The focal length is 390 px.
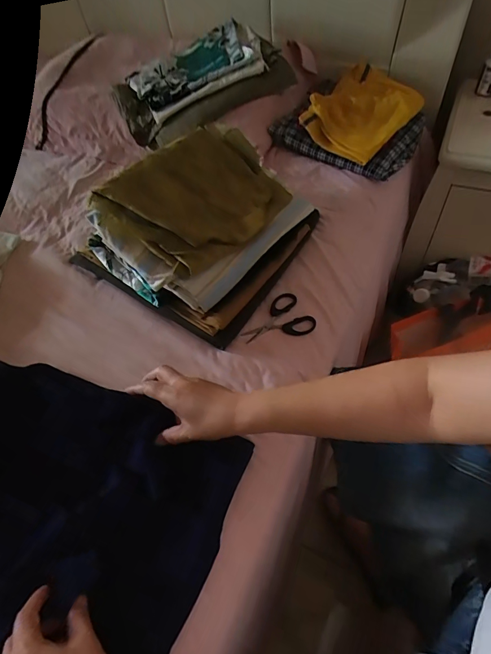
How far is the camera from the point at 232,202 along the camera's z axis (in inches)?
21.00

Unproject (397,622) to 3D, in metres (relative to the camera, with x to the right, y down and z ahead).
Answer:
(0.212, 0.414, 0.532)

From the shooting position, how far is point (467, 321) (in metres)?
0.75

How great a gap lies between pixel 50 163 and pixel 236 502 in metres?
0.69

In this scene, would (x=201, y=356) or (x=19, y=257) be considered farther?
(x=19, y=257)

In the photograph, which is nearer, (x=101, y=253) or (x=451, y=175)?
(x=101, y=253)

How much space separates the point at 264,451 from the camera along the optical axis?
1.507 feet

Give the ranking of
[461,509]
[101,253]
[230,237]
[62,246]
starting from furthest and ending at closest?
[62,246] > [101,253] > [230,237] > [461,509]

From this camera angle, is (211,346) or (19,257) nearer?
(211,346)

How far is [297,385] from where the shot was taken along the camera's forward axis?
14.79 inches

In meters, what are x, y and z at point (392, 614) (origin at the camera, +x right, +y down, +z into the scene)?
(0.213, 0.418, 0.552)

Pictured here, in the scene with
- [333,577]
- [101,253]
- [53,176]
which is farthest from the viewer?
[333,577]

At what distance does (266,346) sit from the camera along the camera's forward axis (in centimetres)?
54.2

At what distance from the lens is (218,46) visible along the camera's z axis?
0.74m

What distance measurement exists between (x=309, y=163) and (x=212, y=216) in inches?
13.18

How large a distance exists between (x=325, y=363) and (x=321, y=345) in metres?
0.03

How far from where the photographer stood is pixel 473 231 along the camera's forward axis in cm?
89.7

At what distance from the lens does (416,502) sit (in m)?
0.45

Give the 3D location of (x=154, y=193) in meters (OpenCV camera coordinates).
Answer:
(-0.120, -0.176, 0.511)

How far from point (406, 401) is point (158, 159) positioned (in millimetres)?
441

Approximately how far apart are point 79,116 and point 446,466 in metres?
0.86

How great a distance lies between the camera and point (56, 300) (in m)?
0.57

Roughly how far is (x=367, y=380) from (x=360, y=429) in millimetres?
50
